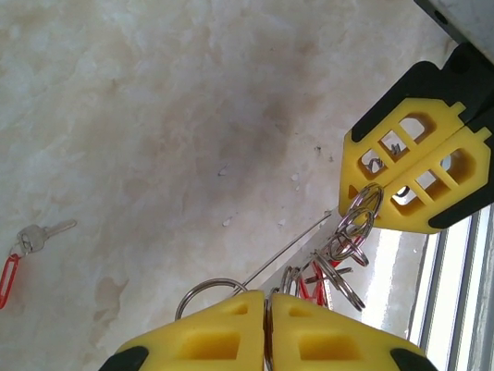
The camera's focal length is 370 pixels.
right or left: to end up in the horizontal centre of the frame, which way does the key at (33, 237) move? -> right
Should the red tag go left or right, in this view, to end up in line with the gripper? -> right
